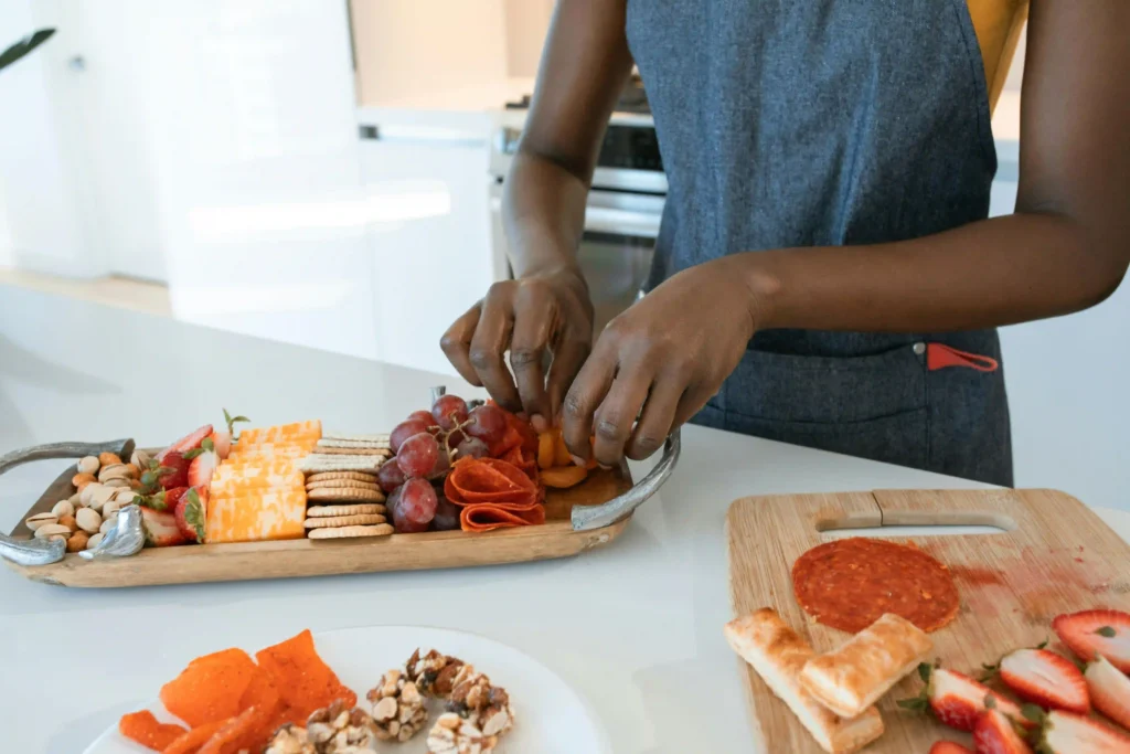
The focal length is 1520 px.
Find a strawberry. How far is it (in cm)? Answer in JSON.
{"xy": [957, 699], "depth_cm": 70.8}
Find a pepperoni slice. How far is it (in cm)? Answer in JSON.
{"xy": [874, 584], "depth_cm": 80.9}
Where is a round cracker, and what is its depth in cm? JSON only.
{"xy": [351, 531], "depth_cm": 84.8}
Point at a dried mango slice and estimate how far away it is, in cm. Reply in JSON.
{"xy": [301, 677], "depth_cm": 74.7}
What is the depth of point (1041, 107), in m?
0.901
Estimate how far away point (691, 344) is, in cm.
82.8
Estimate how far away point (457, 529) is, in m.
0.869
